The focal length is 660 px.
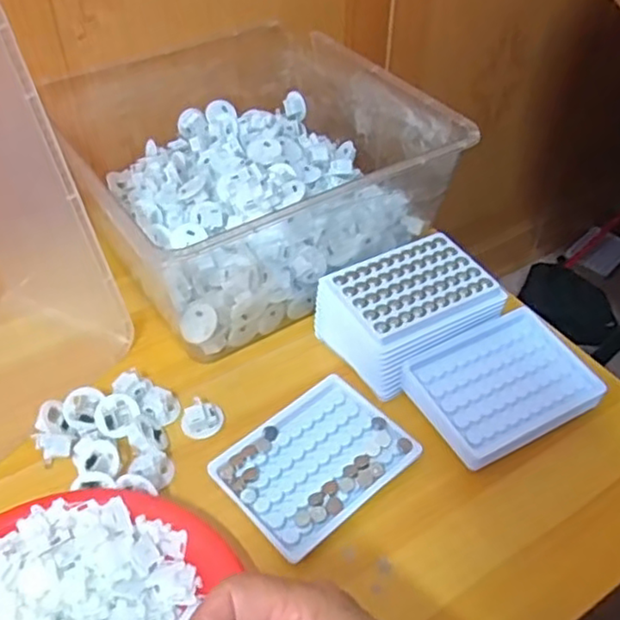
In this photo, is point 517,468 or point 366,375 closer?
point 517,468

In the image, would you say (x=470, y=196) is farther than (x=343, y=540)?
Yes

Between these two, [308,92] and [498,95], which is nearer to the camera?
[308,92]

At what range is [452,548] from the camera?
0.445 metres

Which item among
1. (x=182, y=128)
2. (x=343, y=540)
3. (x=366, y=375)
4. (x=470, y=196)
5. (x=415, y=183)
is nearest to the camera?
(x=343, y=540)

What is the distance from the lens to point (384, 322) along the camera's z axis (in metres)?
0.517

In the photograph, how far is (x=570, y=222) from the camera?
1.358m

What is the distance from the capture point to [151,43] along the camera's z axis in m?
0.654

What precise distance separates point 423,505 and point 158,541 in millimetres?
184

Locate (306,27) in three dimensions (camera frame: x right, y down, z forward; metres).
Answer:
(-0.003, -0.307, 0.721)

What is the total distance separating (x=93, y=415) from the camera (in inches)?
20.20

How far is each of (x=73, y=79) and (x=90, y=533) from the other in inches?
16.82

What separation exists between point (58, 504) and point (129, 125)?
0.404 metres

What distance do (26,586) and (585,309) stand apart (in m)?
1.084

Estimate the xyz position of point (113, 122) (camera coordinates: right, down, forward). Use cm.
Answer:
(-20.1, -19.2, 67.9)

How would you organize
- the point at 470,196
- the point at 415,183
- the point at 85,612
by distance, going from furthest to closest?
1. the point at 470,196
2. the point at 415,183
3. the point at 85,612

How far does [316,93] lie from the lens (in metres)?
0.729

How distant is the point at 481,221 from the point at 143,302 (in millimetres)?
739

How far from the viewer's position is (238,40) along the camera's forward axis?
0.696 m

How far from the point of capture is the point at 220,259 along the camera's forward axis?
1.851 feet

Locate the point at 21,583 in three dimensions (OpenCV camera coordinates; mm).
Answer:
(-175, 166, 402)

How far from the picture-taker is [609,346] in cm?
119.1

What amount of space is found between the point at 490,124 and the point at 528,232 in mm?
281
